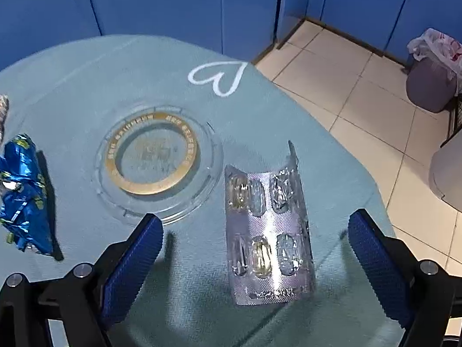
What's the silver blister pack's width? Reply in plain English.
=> About 1.7 inches.
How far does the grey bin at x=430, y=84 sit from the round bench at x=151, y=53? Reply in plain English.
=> The distance is about 44.4 inches.
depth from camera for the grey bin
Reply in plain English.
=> Approximately 37.6 inches.
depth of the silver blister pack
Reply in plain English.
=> Approximately 5.2 inches.
